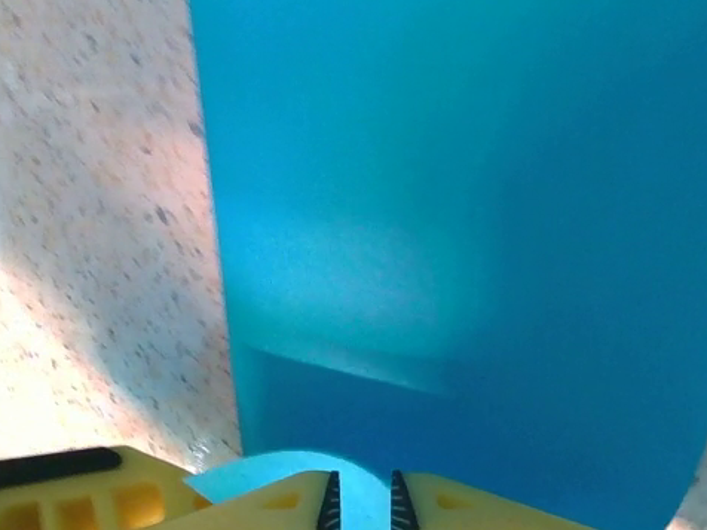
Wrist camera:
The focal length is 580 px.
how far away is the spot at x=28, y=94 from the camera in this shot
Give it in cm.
16.8 cm
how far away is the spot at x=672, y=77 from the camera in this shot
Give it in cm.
7.5 cm
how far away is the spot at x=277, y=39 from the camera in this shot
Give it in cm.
11.0 cm
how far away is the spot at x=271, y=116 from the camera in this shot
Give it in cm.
11.6 cm
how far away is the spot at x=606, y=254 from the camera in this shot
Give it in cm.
8.5 cm
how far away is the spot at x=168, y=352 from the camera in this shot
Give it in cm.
16.0 cm
